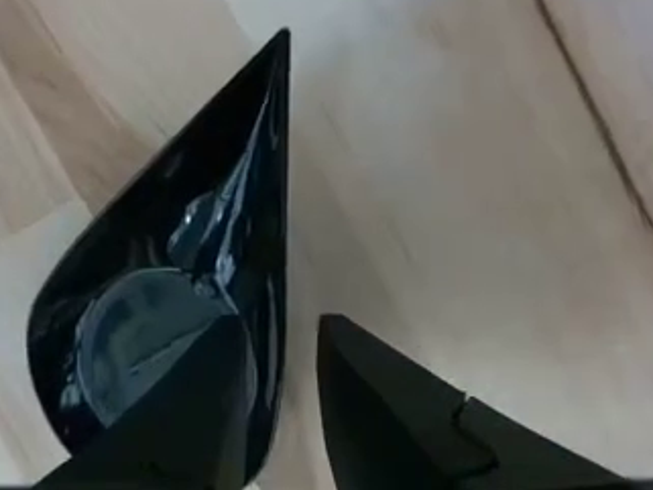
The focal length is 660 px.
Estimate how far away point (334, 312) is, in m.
0.111
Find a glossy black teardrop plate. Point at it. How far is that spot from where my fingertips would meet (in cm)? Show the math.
Where the fingertips would meet: pixel (296, 350), depth ≈ 10.9 cm
Glossy black teardrop plate: pixel (169, 265), depth ≈ 10.4 cm
Forward = object depth − fingertip depth = 10.4 − 10.9 = -0.5 cm
Right of the fingertips ≈ -2.0 cm
Down from the fingertips ≈ -1.4 cm
Straight-line distance = √(forward² + right² + down²) = √((-0.5)² + (-2.0)² + (-1.4)²) = 2.5 cm
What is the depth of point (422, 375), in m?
0.081
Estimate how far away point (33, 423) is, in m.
0.142
